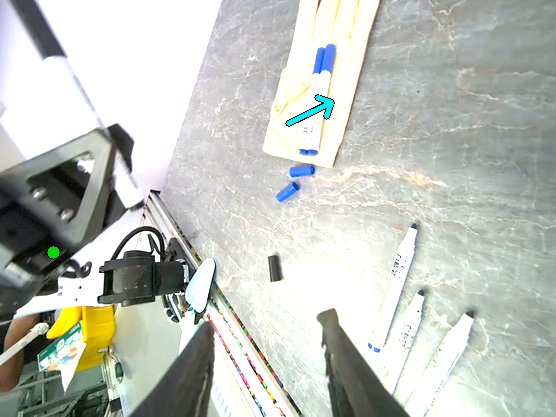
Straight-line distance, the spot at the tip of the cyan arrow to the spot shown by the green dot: 0.32 m.
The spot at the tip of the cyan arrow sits 0.31 m from the camera.
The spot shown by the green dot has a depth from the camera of 0.17 m.
